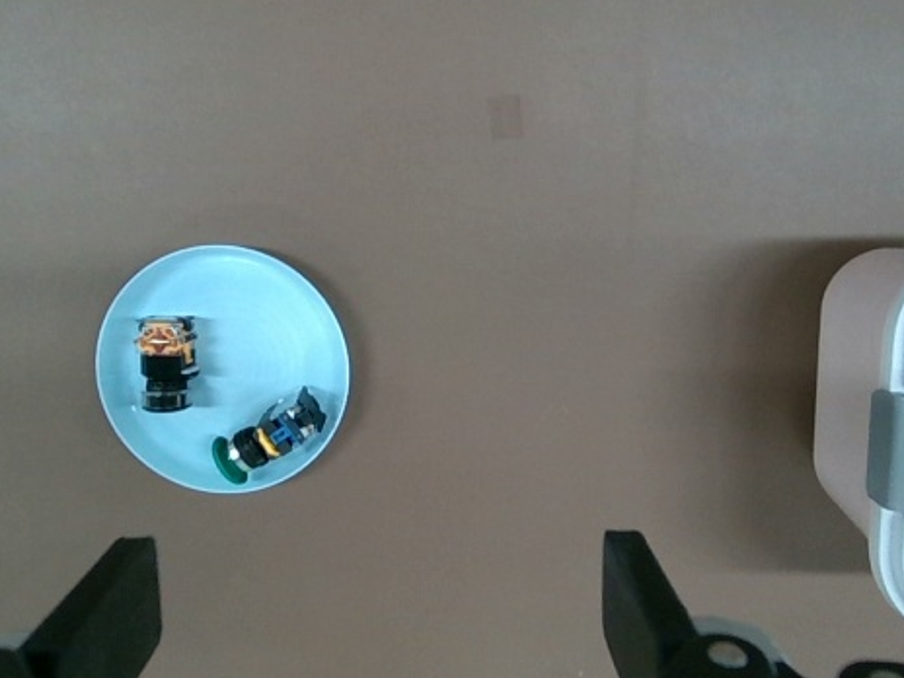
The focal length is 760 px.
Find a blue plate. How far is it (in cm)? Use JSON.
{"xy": [240, 314], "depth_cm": 55.8}
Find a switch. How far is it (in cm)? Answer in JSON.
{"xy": [164, 359], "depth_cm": 53.4}
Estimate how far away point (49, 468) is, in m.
0.577
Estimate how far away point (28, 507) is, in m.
0.581
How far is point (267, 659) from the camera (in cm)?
59.3
